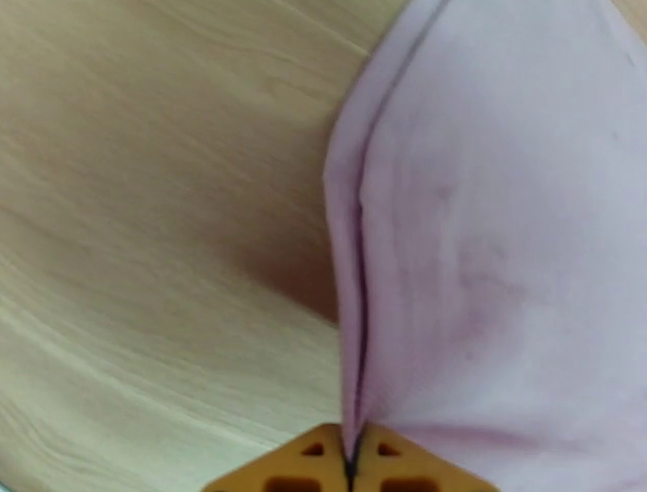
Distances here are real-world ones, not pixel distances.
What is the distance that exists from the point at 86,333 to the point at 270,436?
89 mm

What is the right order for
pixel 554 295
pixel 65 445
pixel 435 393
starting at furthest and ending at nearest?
pixel 554 295
pixel 435 393
pixel 65 445

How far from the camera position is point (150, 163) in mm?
164

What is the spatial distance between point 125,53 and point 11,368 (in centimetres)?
14.7

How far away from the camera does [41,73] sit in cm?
14.9

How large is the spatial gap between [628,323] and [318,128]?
24.2cm

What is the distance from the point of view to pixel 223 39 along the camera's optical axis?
17.3 centimetres

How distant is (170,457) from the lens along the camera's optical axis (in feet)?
0.53

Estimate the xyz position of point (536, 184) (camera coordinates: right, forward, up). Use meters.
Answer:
(0.116, 0.215, 0.033)

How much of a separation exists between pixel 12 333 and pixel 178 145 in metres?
0.11

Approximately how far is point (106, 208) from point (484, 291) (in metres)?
0.17

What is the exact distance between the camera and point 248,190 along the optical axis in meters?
0.17

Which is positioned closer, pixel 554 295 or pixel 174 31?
pixel 174 31

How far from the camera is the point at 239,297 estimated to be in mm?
173

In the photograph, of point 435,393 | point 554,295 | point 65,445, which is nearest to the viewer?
point 65,445

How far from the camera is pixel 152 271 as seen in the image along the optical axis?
0.535ft

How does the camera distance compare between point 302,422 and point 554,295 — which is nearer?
point 302,422

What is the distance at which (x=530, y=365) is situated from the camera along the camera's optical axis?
0.21 metres

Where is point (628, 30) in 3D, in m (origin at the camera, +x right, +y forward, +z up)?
(0.257, 0.258, 0.181)

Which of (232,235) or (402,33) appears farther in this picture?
(402,33)

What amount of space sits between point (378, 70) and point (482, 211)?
85 millimetres

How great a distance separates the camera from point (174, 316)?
0.17m

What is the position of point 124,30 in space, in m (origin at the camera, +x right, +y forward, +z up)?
(-0.091, 0.160, 0.095)
